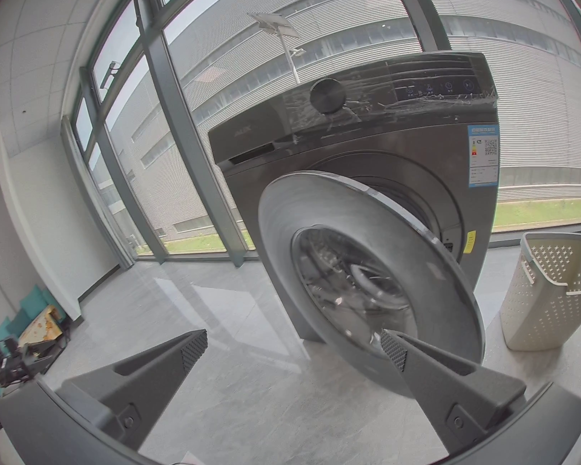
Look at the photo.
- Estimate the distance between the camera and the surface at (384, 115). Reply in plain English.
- Approximately 25.1 cm.
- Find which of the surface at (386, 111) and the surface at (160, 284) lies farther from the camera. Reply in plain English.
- The surface at (160, 284), it's more distant.
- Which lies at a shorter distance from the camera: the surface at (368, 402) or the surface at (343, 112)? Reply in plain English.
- The surface at (343, 112).
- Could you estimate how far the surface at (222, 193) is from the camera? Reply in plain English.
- Approximately 135.5 cm.
